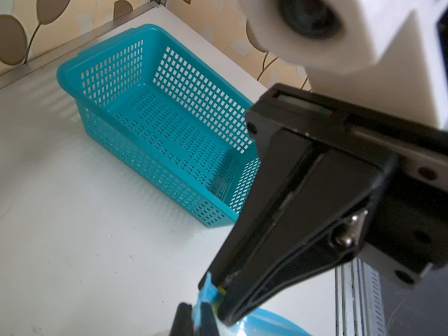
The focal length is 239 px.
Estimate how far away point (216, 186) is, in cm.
47.8
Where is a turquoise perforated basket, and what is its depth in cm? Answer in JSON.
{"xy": [161, 122], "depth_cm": 49.3}
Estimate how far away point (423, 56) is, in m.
0.064
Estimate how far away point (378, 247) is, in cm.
11.1
